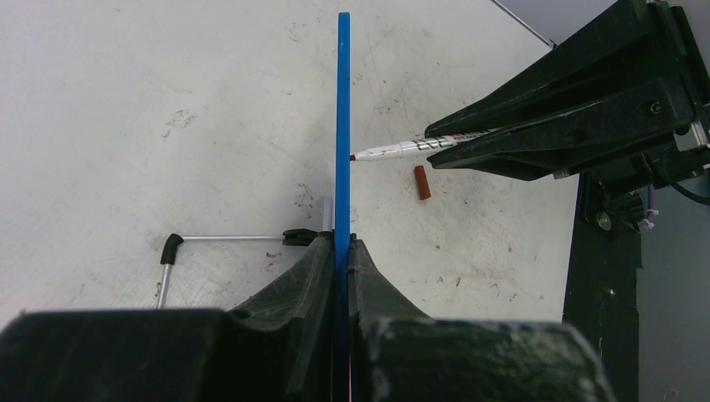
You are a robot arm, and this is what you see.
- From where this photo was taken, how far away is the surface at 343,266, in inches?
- 5.0 in.
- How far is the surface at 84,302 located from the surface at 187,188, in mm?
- 117 mm.
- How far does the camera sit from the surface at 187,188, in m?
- 0.327 m.
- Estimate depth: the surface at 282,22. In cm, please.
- 43.2 cm.
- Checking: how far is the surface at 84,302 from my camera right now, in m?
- 0.271 m.
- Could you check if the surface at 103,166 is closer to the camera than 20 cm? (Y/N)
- N.
